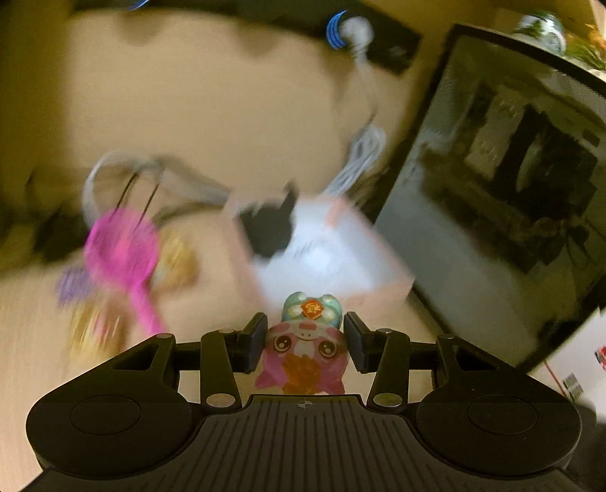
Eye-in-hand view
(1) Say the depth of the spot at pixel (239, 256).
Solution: It's 32.3 centimetres away.
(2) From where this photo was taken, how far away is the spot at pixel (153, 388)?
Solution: Close to 6.0 centimetres.
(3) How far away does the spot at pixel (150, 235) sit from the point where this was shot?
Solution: It's 28.2 centimetres away.
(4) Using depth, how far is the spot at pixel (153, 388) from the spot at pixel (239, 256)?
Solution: I get 26.6 centimetres.
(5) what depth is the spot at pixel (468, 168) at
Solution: The spot at pixel (468, 168) sits about 32.7 centimetres away.
